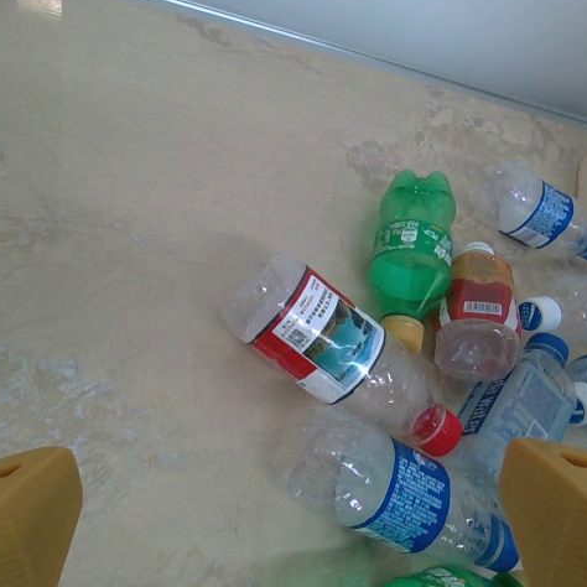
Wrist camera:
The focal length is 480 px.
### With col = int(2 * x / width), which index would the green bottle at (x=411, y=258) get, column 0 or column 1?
column 1

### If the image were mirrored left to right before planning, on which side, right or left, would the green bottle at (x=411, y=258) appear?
left

